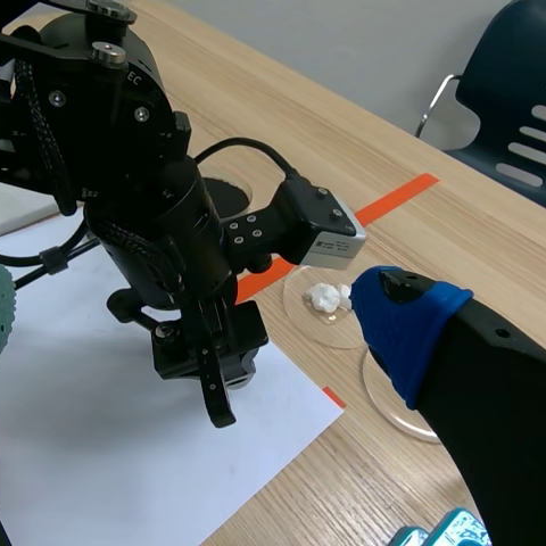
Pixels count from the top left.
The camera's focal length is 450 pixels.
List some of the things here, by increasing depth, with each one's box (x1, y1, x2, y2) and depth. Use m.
clear petri dish: [362, 350, 439, 444]; 0.333 m
clear petri dish: [283, 251, 378, 349]; 0.368 m
white cotton ball: [305, 283, 341, 313]; 0.372 m
white cotton ball: [338, 284, 351, 311]; 0.376 m
orange tape strip: [237, 173, 439, 303]; 0.391 m
clear petri dish: [199, 165, 253, 220]; 0.466 m

